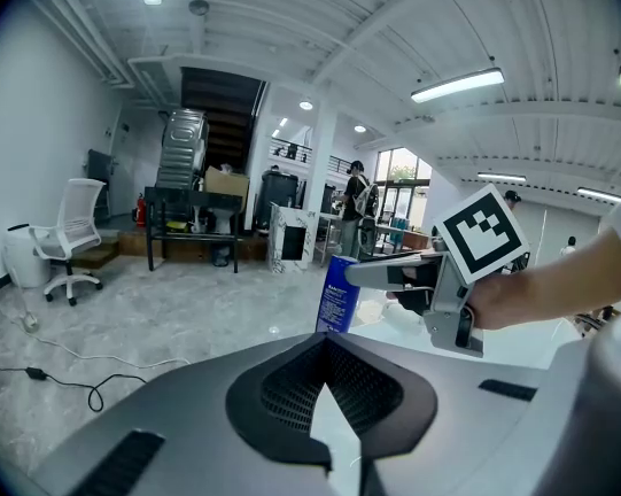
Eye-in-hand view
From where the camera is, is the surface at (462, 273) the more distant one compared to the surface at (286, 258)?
no
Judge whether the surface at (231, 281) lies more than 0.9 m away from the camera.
yes
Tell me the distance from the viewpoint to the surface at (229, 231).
2.40 m
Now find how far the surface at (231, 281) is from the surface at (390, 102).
3.61 m
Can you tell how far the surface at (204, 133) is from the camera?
2.11 m
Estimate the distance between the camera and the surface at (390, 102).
2.24 m
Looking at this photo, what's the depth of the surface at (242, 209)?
2.36 m
